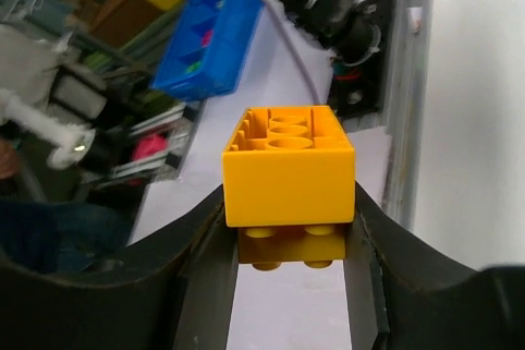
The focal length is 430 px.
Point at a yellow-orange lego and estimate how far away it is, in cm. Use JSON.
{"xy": [289, 182], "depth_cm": 10.3}
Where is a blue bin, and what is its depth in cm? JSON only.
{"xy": [221, 23], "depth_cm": 83.8}
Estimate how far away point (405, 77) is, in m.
0.53
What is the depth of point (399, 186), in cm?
46.2
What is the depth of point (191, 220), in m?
0.10
